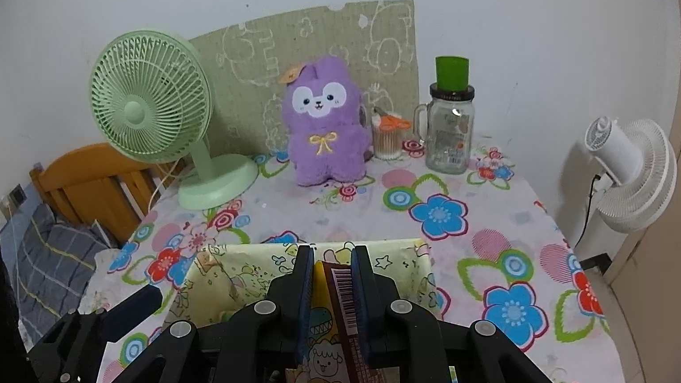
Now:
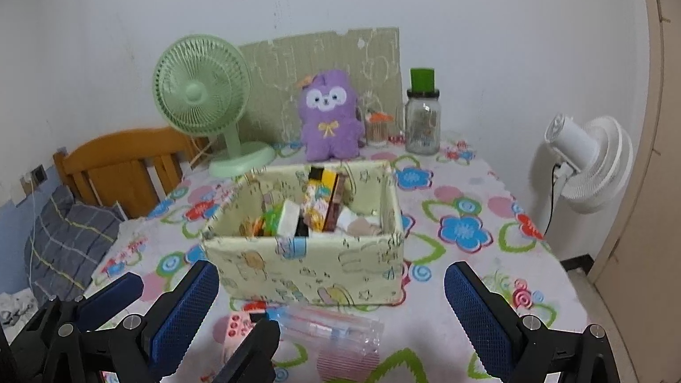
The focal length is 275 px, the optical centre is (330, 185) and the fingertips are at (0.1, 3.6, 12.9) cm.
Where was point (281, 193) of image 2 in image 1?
[255, 278]
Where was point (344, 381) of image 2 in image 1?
out of view
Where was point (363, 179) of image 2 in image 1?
[381, 265]
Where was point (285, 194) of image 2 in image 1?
[262, 280]
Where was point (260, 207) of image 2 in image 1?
[228, 294]
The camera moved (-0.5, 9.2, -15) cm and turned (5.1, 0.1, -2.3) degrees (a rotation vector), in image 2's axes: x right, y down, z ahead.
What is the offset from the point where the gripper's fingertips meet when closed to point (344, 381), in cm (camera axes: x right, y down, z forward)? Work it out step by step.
Match in image 1: out of view, so can't triangulate
Estimated depth ~ 19.7 cm
Right of the camera ~ 1.2 cm
Down from the camera ~ 17.4 cm
From the fingertips = (right, down, depth) - fingertips = (1.2, 17.4, 19.7) - (0.1, 3.6, 12.9) = (1.1, 13.8, 6.8) cm
Is that point where the fingertips would close? no
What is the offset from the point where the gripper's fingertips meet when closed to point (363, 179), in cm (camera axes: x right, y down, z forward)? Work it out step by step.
Match in image 1: (381, 265)
Lens distortion: small
Without the rotation = (381, 265) rotated by (-5.1, -0.1, 2.3) degrees = (378, 294)
Disparity in y = 294 - 179 = 115 px
Pixels from centre = 294 - 185 = 109 px
Depth = (focal length * move down - pixels from centre * move ahead) / disparity = (275 * 9.2 - 109 * (-15)) / 115 = (2530 - (-1635)) / 115 = 4165 / 115 = 36.2 cm
Right of the camera = (x - centre x) * depth / focal length = (363 - 330) * 36.2 / 275 = 4.3 cm
Down from the camera = (y - centre y) * depth / focal length = (179 - 185) * 36.2 / 275 = -0.8 cm
From the fingertips = (right, down, depth) - fingertips = (4.3, -0.8, 36.2) - (0.1, 3.6, 12.9) = (4.2, -4.4, 23.3) cm
Is that point where the fingertips would close? no
